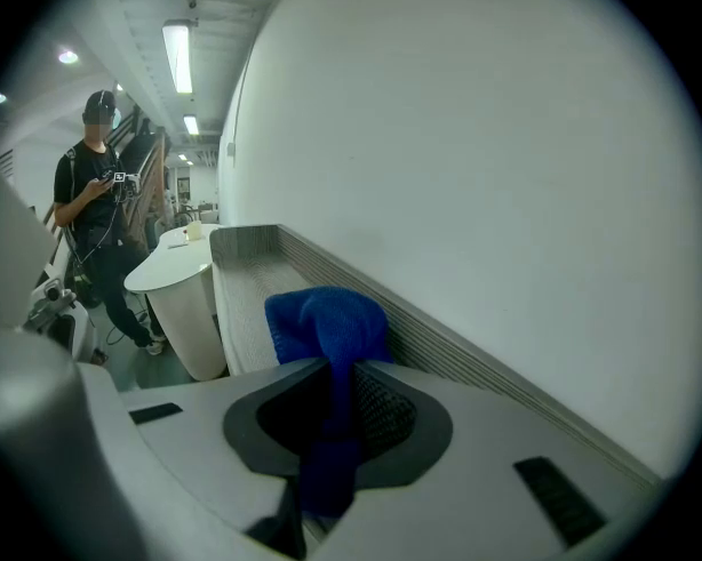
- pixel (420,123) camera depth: 9.4 centimeters
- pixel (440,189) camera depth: 9.9 centimeters
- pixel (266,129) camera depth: 33.4 centimeters
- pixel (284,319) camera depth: 11.2 centimeters
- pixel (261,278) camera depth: 22.1 centimeters
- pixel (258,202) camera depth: 43.9 centimeters
